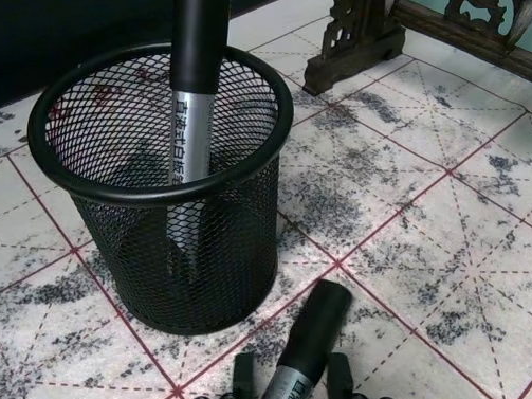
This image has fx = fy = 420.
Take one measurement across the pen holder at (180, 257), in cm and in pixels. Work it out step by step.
Actual span ≈ 12.1 cm
Edge pixels: (150, 325), (164, 45)
Span in the image = sqrt((164 - 150)^2 + (325 - 45)^2) = 280 px
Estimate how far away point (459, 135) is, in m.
0.278
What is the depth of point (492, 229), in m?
0.229
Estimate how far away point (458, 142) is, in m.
0.274
